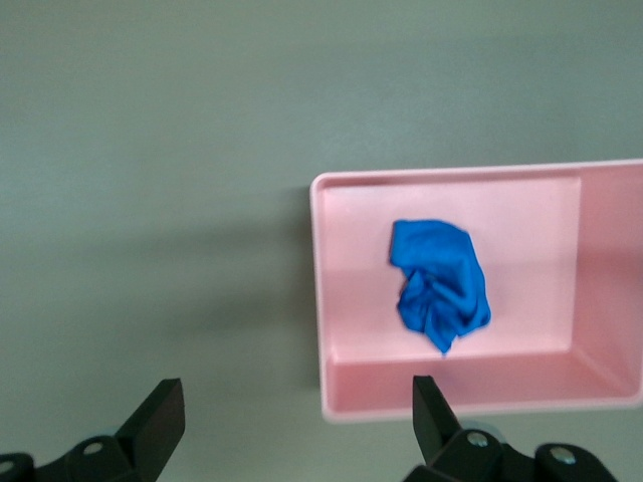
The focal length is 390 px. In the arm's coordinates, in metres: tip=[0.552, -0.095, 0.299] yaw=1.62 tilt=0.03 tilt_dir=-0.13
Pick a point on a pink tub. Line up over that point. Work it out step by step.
Pink tub: pixel (555, 230)
Where the gripper would land: (313, 258)
Error right in the image ≈ 0.275 m
Error up in the image ≈ 0.030 m
Image right, in the arm's axes = (cos(yaw), sin(yaw)) = (cos(1.62), sin(1.62)) = (-0.049, 0.999)
Image up, in the arm's axes = (-sin(yaw), cos(yaw)) = (-0.999, -0.049)
Move = error right × image right + error up × image up = 0.275 × (-0.049, 0.999) + 0.030 × (-0.999, -0.049) = (-0.043, 0.273) m
Goal = tip + move = (0.552, -0.095) + (-0.043, 0.273) = (0.509, 0.178) m
Length of the move = √((-0.043)² + 0.273²) = 0.276 m
Lined up already (within 0.02 m)? 0.276 ≥ 0.02, so no
